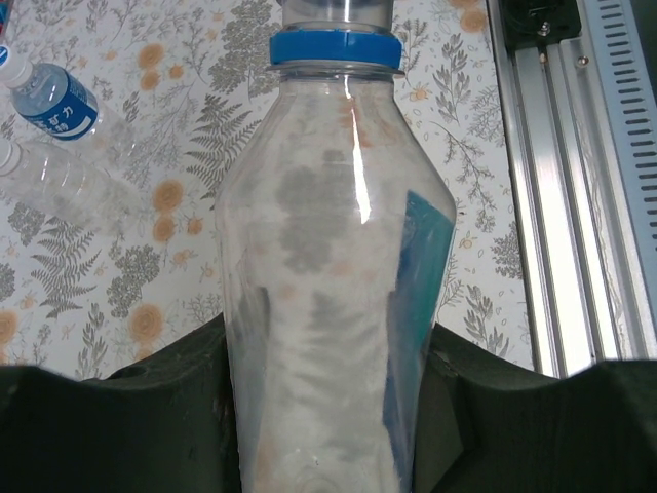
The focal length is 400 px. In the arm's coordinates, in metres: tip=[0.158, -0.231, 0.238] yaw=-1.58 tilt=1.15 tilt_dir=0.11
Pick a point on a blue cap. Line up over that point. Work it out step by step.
Blue cap: at (288, 45)
Spot straight below the gripper: (328, 298)
Error right in the picture ~ 0.014 m, ignoring height (the point only appears left of the landing spot because of the viewpoint)
Error up in the picture ~ 0.041 m
Picture right, in the arm's axes = (cos(yaw), sin(yaw)) = (cos(-1.58), sin(-1.58)) = (-0.009, -1.000)
Picture up, in the arm's axes = (-sin(yaw), cos(yaw)) = (1.000, -0.009)
Move = error right * picture right + error up * picture up = 0.014 * (-0.009, -1.000) + 0.041 * (1.000, -0.009) = (0.041, -0.014) m
New position = tip + move = (0.158, -0.231) + (0.041, -0.014) = (0.199, -0.245) m
Distance to move = sqrt(0.041**2 + (-0.014)**2) = 0.043 m
Lined up to begin with (within 0.02 m)? 0.043 >= 0.02, so no
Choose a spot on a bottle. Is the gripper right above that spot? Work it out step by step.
Bottle: at (48, 97)
Spot straight below the gripper: (328, 298)
Error right in the picture ~ -0.311 m
Error up in the picture ~ 0.221 m
Picture right, in the arm's axes = (cos(yaw), sin(yaw)) = (cos(-1.58), sin(-1.58)) = (-0.009, -1.000)
Picture up, in the arm's axes = (-sin(yaw), cos(yaw)) = (1.000, -0.009)
Move = error right * picture right + error up * picture up = -0.311 * (-0.009, -1.000) + 0.221 * (1.000, -0.009) = (0.224, 0.309) m
New position = tip + move = (0.158, -0.231) + (0.224, 0.309) = (0.382, 0.078) m
Distance to move = sqrt(0.224**2 + 0.309**2) = 0.382 m
Lined up (within 0.02 m)? 0.382 >= 0.02, so no
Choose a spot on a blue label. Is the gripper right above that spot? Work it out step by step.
Blue label: at (72, 117)
Spot straight below the gripper: (328, 298)
Error right in the picture ~ -0.308 m
Error up in the picture ~ 0.214 m
Picture right, in the arm's axes = (cos(yaw), sin(yaw)) = (cos(-1.58), sin(-1.58)) = (-0.009, -1.000)
Picture up, in the arm's axes = (-sin(yaw), cos(yaw)) = (1.000, -0.009)
Move = error right * picture right + error up * picture up = -0.308 * (-0.009, -1.000) + 0.214 * (1.000, -0.009) = (0.217, 0.306) m
New position = tip + move = (0.158, -0.231) + (0.217, 0.306) = (0.375, 0.075) m
Distance to move = sqrt(0.217**2 + 0.306**2) = 0.375 m
Lined up (within 0.02 m)? 0.375 >= 0.02, so no
